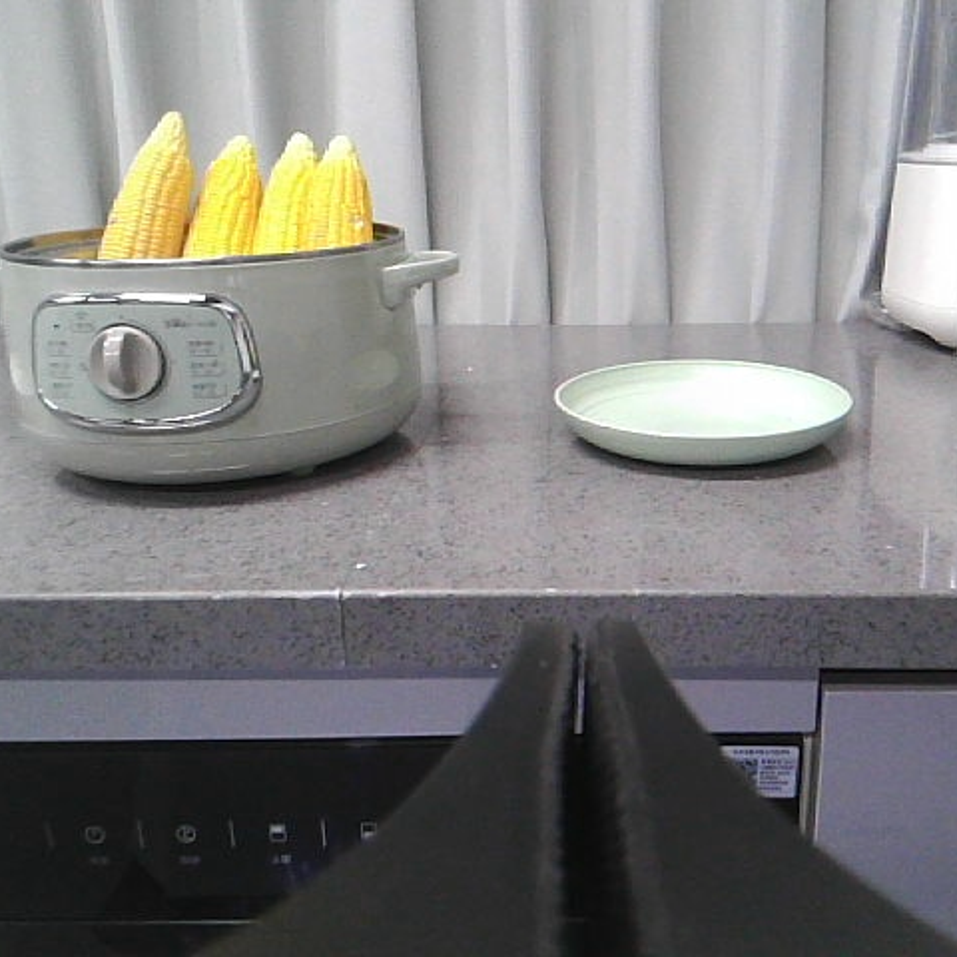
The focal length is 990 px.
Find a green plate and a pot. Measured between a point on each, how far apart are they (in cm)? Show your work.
Green plate: at (674, 409), depth: about 71.4 cm
Pot: at (236, 367), depth: about 53.4 cm
Difference across the image: about 25.2 cm
Depth difference = 71.4 - 53.4 = 18.0 cm
Straight-line distance = sqrt(difference across the image^2 + depth difference^2) = sqrt(25.2^2 + 18.0^2) = 31.0 cm
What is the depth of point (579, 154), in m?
1.019
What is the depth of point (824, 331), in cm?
101.3
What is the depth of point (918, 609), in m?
0.455
